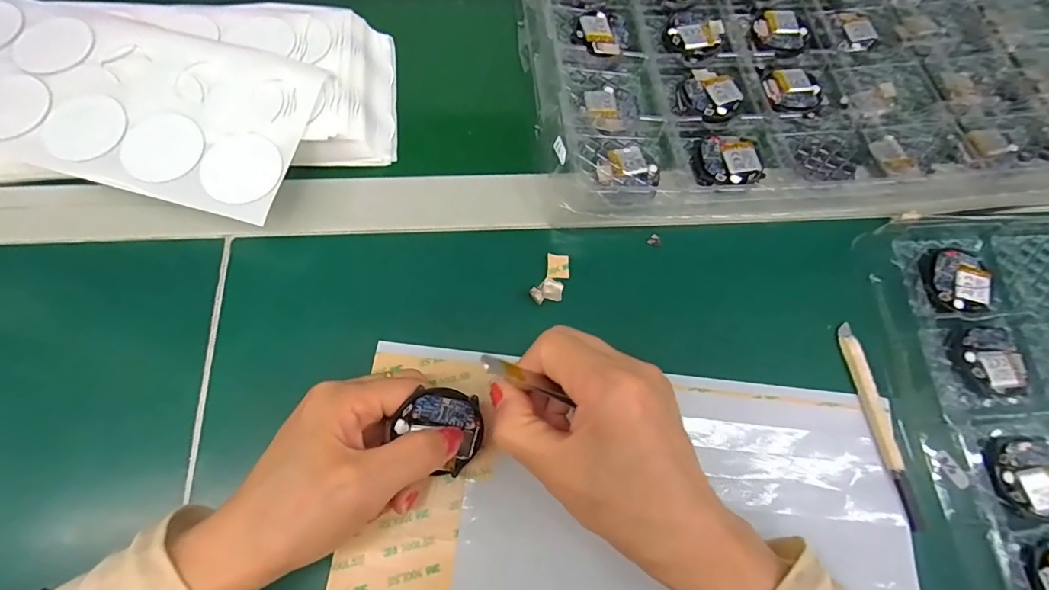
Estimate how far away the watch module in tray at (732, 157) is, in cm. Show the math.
Endpoints: (689, 164), (763, 164)
True span ≈ 4.8 cm
Apparent span = 763 - 689 = 74 px
Focal length ≈ 500 px
Depth = focal length · true span / apparent span = 500 · 4.8 / 74 = 32.4 cm
